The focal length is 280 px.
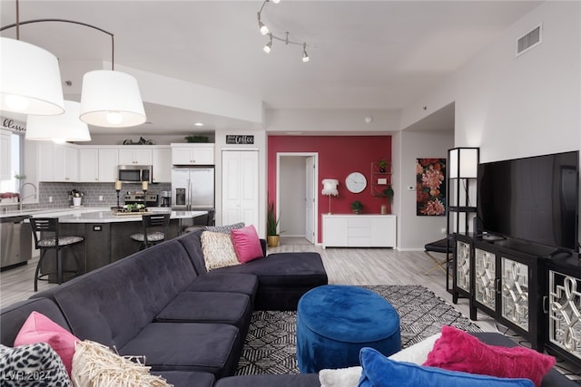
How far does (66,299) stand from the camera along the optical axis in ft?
4.19

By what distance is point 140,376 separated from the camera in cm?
90

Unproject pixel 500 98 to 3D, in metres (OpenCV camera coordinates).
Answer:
(2.18, -0.99, 2.89)

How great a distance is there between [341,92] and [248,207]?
2.82 meters

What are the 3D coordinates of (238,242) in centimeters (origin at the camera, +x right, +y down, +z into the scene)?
(-59, 56, 315)

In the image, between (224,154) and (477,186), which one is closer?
(477,186)

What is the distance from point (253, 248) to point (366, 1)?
8.76 ft

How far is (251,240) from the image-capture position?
323cm

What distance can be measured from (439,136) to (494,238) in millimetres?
3630

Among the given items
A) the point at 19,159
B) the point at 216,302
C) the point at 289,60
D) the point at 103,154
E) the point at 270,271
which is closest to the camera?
the point at 216,302

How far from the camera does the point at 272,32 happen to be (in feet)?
9.53

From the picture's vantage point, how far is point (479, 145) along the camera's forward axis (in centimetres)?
324

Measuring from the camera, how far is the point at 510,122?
2.76 metres

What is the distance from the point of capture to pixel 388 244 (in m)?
5.89

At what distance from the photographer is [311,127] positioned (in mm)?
5746

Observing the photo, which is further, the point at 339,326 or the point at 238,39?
the point at 238,39

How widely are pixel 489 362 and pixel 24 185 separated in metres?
7.04

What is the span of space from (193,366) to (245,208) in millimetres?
4481

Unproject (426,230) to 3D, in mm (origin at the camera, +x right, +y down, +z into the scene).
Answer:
(2807, 770, 5754)

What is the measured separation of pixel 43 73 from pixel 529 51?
3.62m

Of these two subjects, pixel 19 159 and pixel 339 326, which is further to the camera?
pixel 19 159

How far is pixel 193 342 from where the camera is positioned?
4.80 feet

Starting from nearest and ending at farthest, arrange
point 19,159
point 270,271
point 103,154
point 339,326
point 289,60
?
point 339,326
point 270,271
point 289,60
point 19,159
point 103,154
